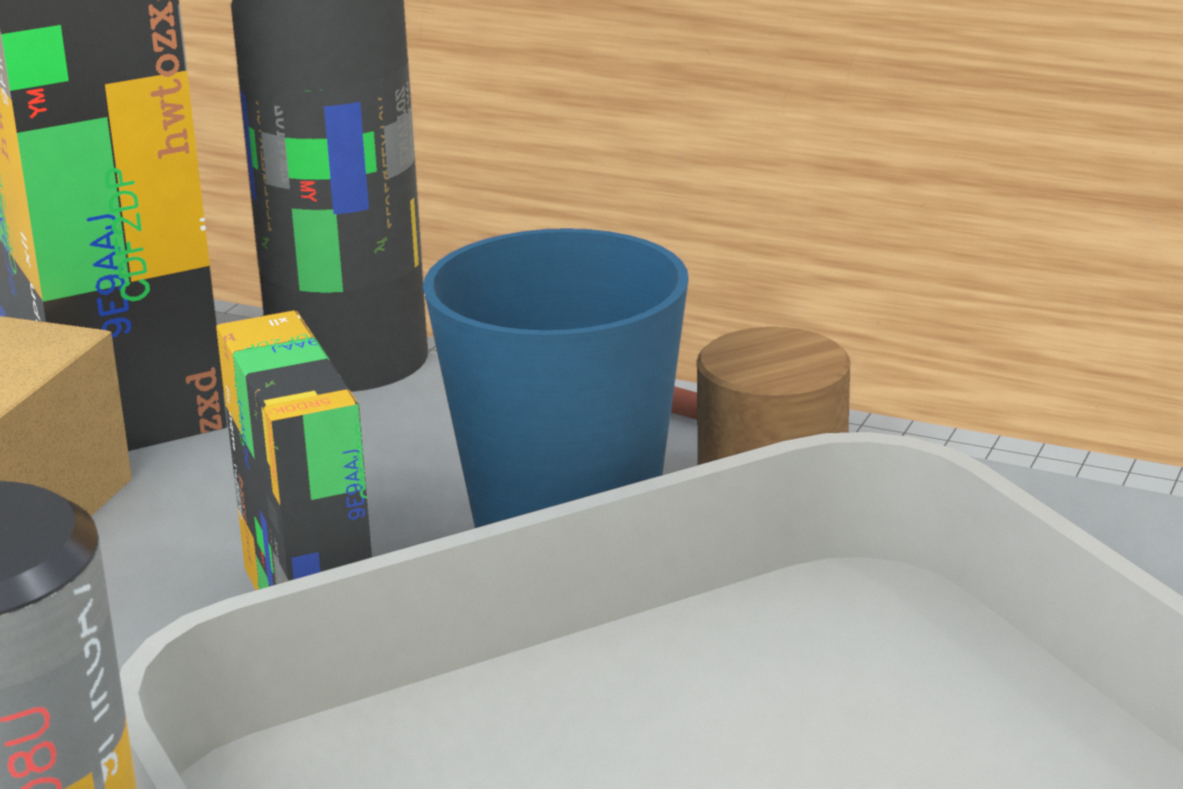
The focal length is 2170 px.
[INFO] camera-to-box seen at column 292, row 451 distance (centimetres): 59
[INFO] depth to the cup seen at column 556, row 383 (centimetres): 63
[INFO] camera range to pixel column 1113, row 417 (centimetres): 112
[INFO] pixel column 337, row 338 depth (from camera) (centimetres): 78
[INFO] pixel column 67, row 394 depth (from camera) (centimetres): 69
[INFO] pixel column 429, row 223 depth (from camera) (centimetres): 125
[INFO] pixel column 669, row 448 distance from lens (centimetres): 75
